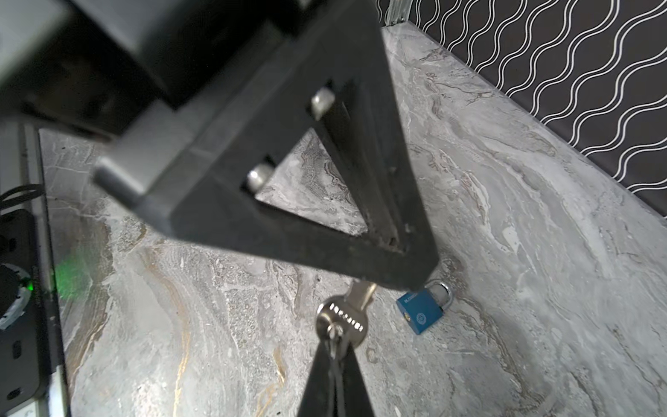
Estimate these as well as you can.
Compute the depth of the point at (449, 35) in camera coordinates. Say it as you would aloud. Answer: six hundred twelve millimetres
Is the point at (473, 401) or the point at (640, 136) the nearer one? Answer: the point at (473, 401)
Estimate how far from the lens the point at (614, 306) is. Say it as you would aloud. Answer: three hundred forty millimetres
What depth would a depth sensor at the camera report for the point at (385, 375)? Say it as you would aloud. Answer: two hundred eighty-eight millimetres
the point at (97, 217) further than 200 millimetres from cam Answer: yes
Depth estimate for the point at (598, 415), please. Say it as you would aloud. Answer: two hundred eighty-five millimetres
